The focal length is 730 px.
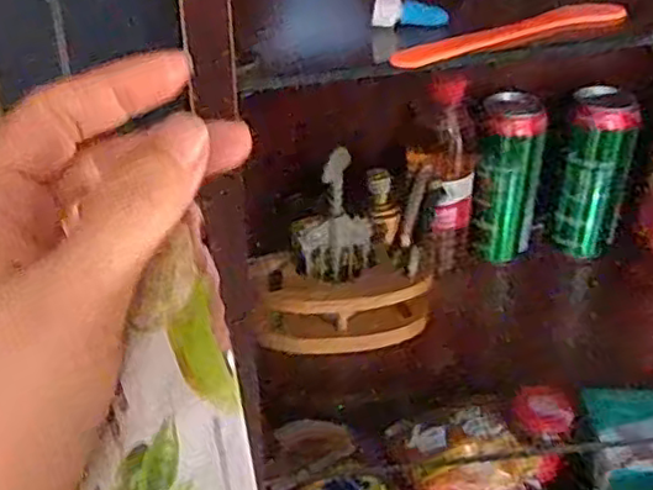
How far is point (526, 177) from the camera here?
723 mm

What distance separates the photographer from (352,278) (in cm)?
66.8

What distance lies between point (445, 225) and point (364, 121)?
12.4 cm

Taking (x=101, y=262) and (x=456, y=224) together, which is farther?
(x=456, y=224)

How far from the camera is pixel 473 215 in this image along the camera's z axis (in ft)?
2.373

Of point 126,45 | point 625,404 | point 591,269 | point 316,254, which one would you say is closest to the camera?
point 126,45

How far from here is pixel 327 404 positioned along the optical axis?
0.813m

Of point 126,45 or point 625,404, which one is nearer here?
point 126,45

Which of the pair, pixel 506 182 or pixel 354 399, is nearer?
pixel 506 182

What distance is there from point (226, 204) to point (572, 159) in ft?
1.054

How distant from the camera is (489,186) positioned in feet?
2.346

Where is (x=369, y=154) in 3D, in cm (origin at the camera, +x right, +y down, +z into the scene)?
(3.7, -8.4, 68.7)

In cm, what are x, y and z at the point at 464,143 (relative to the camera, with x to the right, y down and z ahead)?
(12.1, -9.3, 68.6)

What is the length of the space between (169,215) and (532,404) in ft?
2.423

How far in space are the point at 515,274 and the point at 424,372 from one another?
142mm

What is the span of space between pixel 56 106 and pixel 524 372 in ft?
2.390

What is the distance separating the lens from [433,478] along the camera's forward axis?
0.822 m

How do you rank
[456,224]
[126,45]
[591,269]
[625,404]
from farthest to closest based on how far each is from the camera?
[625,404] → [591,269] → [456,224] → [126,45]

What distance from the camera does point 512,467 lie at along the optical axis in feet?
2.741

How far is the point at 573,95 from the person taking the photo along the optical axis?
2.253 ft

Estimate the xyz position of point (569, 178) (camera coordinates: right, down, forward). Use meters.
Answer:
(0.221, -0.064, 0.727)

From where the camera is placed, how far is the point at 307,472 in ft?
2.615

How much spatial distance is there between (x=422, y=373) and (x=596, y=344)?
18.5cm
